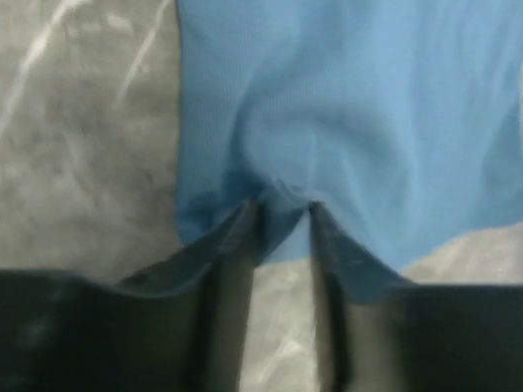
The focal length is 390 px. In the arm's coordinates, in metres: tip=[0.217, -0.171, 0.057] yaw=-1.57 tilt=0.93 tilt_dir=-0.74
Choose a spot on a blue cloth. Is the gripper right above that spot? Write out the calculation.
Blue cloth: at (352, 49)
Where the gripper would land: (223, 183)
Offset right in the picture ~ 0.082 m
Offset up in the picture ~ 0.062 m
Picture right, in the arm's axes = (cos(yaw), sin(yaw)) = (cos(-1.57), sin(-1.57)) = (0.001, -1.000)
Picture up, in the arm's axes = (-sin(yaw), cos(yaw)) = (1.000, 0.001)
Move = offset right * picture right + offset up * picture up = 0.082 * (0.001, -1.000) + 0.062 * (1.000, 0.001) = (0.062, -0.082) m
New position = tip + move = (0.217, -0.171) + (0.062, -0.082) = (0.279, -0.253) m
Length of the move = sqrt(0.062**2 + (-0.082)**2) = 0.103 m
Lined up (within 0.02 m)? 0.103 >= 0.02, so no
